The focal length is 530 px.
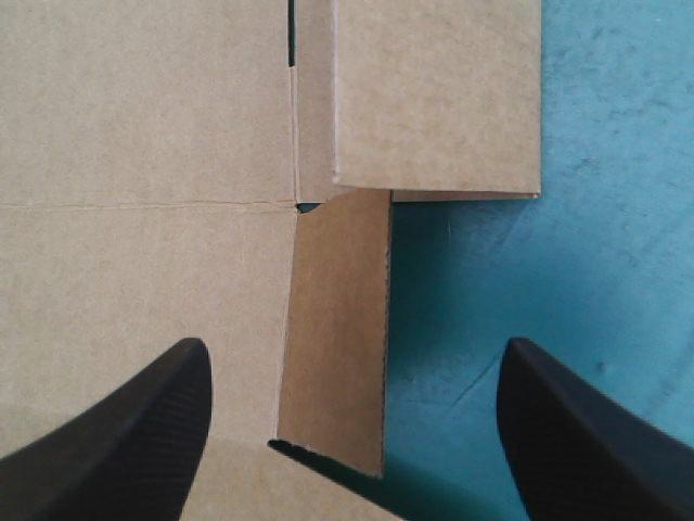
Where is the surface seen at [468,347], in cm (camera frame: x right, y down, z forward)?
(4.9, 4.5, 21.5)

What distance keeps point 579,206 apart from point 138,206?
0.201 metres

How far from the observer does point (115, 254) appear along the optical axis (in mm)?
271

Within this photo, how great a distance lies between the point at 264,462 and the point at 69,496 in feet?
0.619

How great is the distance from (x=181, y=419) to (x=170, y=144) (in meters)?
0.185

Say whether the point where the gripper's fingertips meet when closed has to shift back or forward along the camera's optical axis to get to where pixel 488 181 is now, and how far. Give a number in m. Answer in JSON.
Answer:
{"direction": "forward", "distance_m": 0.046}

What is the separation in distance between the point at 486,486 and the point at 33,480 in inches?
7.31

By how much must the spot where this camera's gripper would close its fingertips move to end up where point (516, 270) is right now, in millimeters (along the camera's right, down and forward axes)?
(65, -18, 87)

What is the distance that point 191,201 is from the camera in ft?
0.843

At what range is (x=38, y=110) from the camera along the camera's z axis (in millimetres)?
290

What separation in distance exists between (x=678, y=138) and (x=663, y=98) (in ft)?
0.050

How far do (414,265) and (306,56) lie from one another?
0.104m

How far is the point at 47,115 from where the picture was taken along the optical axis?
28.8 centimetres

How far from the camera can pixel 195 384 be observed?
0.362 feet

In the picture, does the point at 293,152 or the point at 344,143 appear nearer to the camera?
the point at 344,143

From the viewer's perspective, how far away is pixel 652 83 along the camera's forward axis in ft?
0.638

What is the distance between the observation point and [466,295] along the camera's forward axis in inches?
8.48

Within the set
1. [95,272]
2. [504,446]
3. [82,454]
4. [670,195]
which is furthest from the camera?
[95,272]

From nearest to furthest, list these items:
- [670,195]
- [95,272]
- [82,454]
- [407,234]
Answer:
[82,454] < [670,195] < [407,234] < [95,272]

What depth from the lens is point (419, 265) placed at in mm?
222

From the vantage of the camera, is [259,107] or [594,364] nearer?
[594,364]

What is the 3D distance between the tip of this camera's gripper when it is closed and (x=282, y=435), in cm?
12.2

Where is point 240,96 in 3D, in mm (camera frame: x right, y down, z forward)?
(-49, -65, 249)

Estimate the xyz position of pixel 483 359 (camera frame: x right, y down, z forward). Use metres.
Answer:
(0.054, 0.049, 0.213)

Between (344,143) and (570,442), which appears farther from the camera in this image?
(344,143)

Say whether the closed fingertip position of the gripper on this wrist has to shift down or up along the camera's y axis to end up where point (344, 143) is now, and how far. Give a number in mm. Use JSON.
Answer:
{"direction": "up", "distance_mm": 53}

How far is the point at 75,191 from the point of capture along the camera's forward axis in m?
0.281
